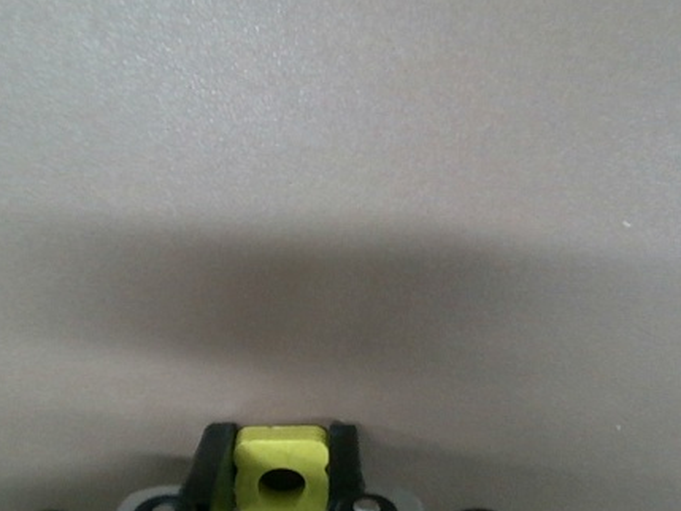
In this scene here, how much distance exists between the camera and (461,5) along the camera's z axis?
0.481ft

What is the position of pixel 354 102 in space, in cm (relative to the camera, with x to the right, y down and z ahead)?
(0.3, -3.7, 14.8)

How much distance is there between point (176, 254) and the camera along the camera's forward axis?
5.88 inches

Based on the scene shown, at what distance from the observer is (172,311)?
5.97 inches

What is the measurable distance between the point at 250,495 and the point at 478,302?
0.07 metres

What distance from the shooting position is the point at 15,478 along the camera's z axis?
6.07 inches

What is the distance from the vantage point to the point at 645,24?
0.15 metres

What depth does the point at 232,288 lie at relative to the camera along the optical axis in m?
0.15

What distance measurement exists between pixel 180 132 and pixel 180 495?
81 mm

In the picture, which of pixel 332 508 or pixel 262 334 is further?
pixel 262 334

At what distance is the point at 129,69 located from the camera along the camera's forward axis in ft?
0.46

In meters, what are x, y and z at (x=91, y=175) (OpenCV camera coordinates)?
(-0.060, -0.019, 0.144)

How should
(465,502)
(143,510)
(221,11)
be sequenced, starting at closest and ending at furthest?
(143,510) < (221,11) < (465,502)

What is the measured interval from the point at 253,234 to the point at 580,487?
0.11 m

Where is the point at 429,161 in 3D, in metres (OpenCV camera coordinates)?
(0.022, -0.023, 0.152)

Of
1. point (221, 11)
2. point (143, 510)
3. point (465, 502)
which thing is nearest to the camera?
point (143, 510)

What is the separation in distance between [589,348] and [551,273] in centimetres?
2.3

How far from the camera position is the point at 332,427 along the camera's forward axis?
15.9 cm

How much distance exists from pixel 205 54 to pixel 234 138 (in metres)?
0.02

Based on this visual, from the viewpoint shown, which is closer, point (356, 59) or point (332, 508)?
point (332, 508)

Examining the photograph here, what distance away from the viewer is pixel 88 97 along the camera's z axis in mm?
141

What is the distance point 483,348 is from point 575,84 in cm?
7.0

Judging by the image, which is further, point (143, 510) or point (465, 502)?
point (465, 502)
